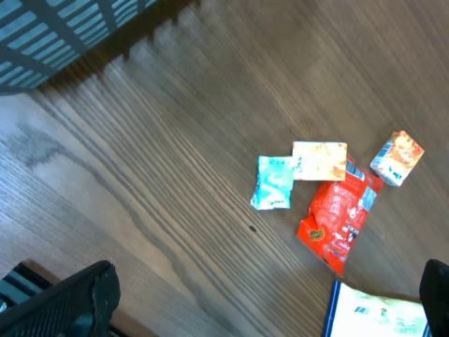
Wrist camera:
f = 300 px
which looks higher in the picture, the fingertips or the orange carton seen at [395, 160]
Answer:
In the picture, the orange carton seen at [395, 160] appears higher than the fingertips.
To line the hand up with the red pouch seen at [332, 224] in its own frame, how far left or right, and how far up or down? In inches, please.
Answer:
Shift 3in to the right and 7in down.
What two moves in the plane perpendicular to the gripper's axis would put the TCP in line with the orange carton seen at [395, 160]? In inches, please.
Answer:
Go 8in to the right and 5in down.
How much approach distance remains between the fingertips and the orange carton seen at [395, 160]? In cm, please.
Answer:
Estimated 35cm.
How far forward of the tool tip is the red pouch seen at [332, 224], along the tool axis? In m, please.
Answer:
The red pouch seen at [332, 224] is 0.28m ahead.
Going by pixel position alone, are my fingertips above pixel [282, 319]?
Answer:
Yes.
